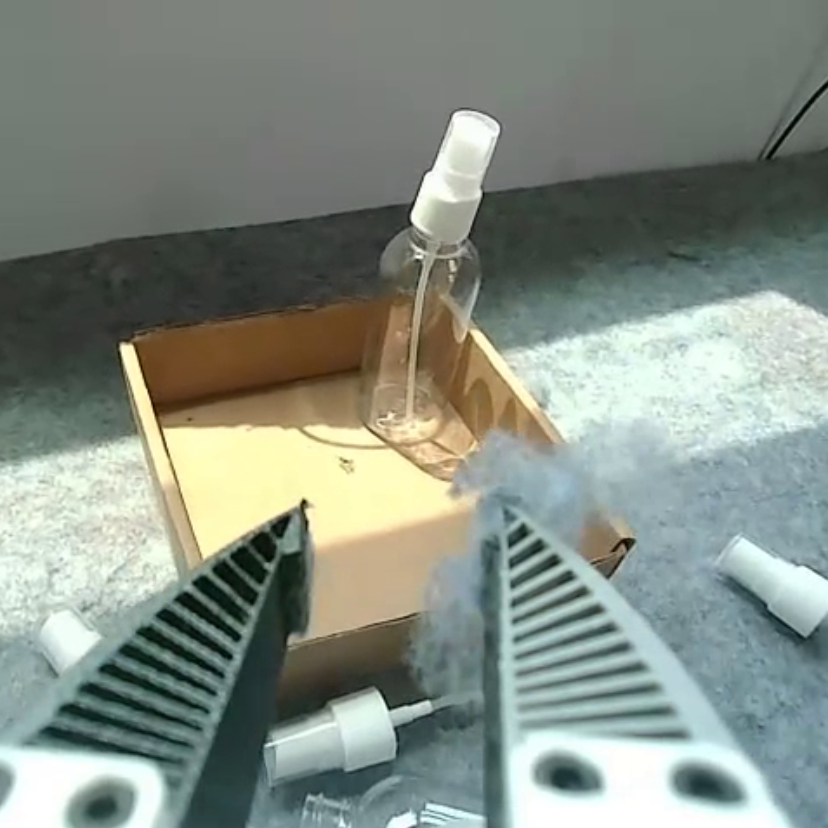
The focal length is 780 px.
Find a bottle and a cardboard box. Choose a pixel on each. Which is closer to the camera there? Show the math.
Bottle: at (431, 261), depth ≈ 29.8 cm
Cardboard box: at (243, 403), depth ≈ 36.2 cm
Depths: 29.8 < 36.2
Closer: bottle
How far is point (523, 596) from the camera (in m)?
0.11
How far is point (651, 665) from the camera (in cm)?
9.1
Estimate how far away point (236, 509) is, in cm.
32.0
